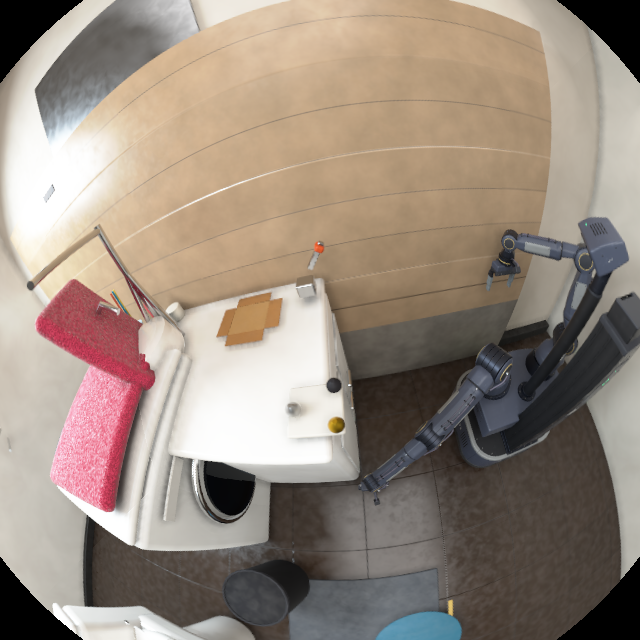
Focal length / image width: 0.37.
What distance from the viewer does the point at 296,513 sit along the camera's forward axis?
931 millimetres

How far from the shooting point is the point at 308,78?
409 mm

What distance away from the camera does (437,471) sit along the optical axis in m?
0.92

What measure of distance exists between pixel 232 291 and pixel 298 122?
674mm

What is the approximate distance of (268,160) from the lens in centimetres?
58.5

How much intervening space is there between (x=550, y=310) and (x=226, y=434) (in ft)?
6.56

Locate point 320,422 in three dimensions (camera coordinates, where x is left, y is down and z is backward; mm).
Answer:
(-1, 222, -487)

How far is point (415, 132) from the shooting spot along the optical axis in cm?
51.4

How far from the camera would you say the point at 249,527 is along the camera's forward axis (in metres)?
0.73

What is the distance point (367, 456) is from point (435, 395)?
51.4 centimetres

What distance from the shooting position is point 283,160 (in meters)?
0.59

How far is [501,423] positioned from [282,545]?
3.747ft

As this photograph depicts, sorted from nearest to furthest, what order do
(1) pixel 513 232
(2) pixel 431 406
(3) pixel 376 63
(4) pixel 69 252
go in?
(3) pixel 376 63 → (4) pixel 69 252 → (1) pixel 513 232 → (2) pixel 431 406

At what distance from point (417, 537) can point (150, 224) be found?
5.691ft

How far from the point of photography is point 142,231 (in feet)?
2.29

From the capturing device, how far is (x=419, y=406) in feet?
3.94

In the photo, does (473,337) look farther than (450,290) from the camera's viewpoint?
Yes

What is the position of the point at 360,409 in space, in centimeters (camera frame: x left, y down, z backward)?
(-23.0, 50.7, -128.2)

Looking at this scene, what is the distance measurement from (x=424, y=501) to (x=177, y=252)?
153.6cm

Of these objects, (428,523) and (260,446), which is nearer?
(260,446)

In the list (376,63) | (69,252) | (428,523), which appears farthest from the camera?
(428,523)

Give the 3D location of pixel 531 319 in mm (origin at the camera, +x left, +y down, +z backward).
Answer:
(-1456, -3, -1199)

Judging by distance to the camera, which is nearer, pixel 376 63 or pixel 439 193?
pixel 376 63
